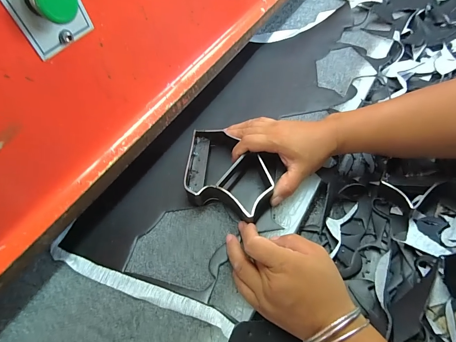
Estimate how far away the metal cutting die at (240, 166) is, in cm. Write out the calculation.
Opposite edges: (187, 161), (273, 188)
Physical size ≈ 12.3 cm
Size in the image = √((273 - 187)² + (188 - 161)²) = 90 px
Focal length ≈ 280 px
Distance = focal length · physical size / size in the image = 280 · 12.3 / 90 = 38.3 cm
